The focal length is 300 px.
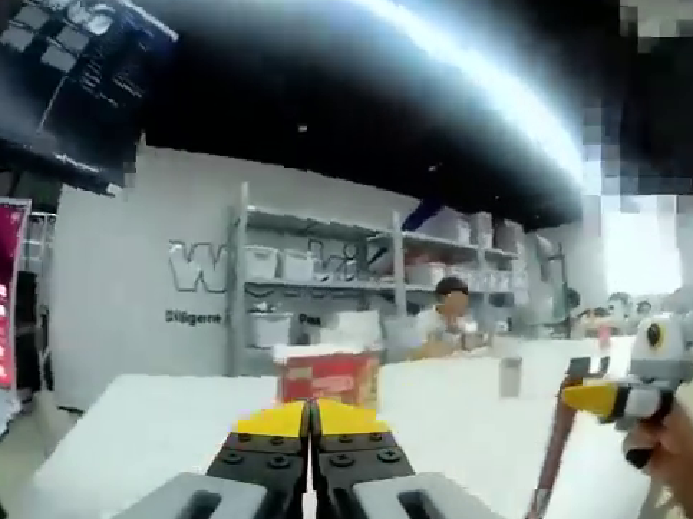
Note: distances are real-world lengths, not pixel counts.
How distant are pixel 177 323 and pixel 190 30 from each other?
2.326 metres

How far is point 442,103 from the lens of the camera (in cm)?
230.0

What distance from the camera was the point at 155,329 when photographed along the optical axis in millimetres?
2193

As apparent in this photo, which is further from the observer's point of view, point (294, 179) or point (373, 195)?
point (373, 195)

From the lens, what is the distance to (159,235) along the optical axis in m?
2.329

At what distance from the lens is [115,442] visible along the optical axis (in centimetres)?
34.9

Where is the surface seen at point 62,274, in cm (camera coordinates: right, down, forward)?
(-231.5, 11.5, 166.4)

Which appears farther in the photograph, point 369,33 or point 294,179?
point 294,179

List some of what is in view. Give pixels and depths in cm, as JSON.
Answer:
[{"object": "red coffee box", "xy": [330, 377], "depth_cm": 62.1}, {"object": "white table", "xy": [474, 417], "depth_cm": 59.5}]

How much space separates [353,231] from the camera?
2.987m

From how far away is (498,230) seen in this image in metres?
4.528

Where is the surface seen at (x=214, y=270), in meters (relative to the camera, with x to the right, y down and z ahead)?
(-1.193, 0.096, 2.569)

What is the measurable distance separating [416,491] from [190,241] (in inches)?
111.25

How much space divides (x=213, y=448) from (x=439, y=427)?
18.18 inches

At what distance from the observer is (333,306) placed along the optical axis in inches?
123.64

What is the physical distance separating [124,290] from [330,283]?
5.962 ft

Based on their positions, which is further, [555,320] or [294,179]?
[294,179]

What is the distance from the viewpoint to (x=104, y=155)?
0.307 metres
